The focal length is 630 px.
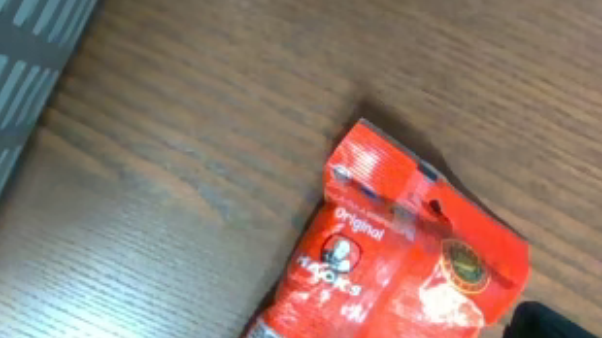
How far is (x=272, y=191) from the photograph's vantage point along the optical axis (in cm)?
32.8

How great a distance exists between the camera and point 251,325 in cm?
33.0

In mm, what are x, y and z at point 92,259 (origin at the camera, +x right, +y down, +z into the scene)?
(-108, 46, 320)

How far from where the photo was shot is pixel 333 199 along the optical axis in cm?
30.2

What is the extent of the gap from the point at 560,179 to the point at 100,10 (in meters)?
0.255

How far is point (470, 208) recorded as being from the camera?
0.326 m

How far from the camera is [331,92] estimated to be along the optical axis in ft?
1.078

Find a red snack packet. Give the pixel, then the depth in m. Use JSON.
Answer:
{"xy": [375, 298], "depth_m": 0.302}

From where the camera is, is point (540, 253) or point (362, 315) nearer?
point (362, 315)

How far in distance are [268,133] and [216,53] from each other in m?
0.049

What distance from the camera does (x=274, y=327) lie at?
0.301 meters

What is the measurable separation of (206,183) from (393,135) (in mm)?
99

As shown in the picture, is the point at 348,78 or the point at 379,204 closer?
the point at 379,204

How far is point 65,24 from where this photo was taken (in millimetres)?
234

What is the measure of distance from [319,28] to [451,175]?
0.102 meters

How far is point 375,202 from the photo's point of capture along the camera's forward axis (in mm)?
305

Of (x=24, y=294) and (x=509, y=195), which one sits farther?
(x=509, y=195)

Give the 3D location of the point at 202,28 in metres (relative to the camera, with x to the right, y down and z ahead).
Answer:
(-0.051, -0.073, 0.320)
